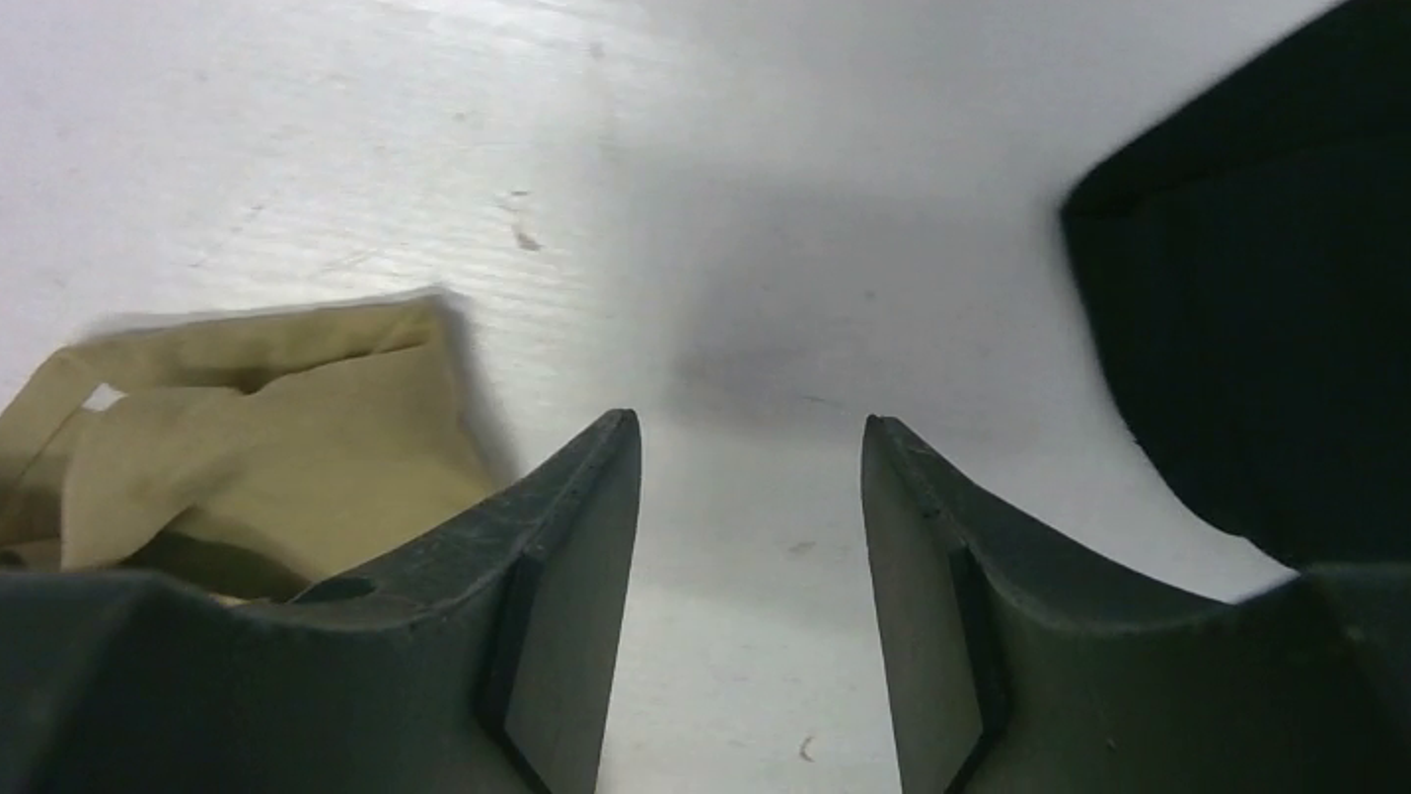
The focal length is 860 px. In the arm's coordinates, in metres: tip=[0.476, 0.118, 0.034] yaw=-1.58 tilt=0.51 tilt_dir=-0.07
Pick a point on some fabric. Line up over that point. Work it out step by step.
Fabric: pixel (1338, 239)
Spot straight below the gripper: (745, 375)
Gap right in the picture ~ 0.105 m
Gap up in the picture ~ 0.030 m
Picture right, in the arm's axes = (cos(yaw), sin(yaw)) = (cos(-1.58), sin(-1.58)) = (-0.009, -1.000)
Picture up, in the arm's axes = (-sin(yaw), cos(yaw)) = (1.000, -0.009)
Move = gap right * picture right + gap up * picture up = 0.105 * (-0.009, -1.000) + 0.030 * (1.000, -0.009) = (0.029, -0.105) m
New position = tip + move = (0.476, 0.118) + (0.029, -0.105) = (0.505, 0.013) m
Distance to move = sqrt(0.029**2 + (-0.105)**2) = 0.109 m
Lined up already (within 0.02 m)? 0.109 >= 0.02, so no
